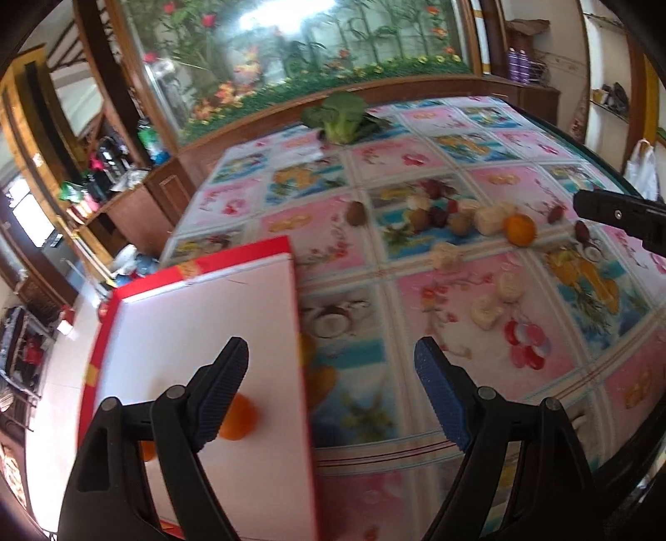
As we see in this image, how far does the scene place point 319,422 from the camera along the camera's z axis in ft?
0.490

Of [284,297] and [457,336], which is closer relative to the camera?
[457,336]

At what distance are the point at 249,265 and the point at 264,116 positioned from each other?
44.53 inches

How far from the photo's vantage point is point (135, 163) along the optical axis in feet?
3.560

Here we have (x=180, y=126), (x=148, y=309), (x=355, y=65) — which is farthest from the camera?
(x=180, y=126)

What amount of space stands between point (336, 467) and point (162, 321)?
0.733 feet

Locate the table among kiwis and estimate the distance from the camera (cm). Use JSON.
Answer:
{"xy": [357, 213], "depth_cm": 25.7}

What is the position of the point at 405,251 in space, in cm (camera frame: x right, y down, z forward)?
(6.9, -2.1, 22.8)

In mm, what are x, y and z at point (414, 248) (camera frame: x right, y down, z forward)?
(78, -24, 228)

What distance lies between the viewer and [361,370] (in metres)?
0.168

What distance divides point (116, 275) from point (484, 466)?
5.926 feet

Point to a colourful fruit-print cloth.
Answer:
[416,375]

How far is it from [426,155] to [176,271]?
37.3cm

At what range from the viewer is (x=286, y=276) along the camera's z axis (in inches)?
9.35

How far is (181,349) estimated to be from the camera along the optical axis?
20.3 cm

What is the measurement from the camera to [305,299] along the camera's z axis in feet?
0.726

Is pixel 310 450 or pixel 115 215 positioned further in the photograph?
pixel 115 215

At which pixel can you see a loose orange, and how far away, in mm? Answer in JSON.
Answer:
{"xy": [519, 229], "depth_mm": 182}

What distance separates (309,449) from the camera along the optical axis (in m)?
0.117

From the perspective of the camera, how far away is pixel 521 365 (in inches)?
5.21
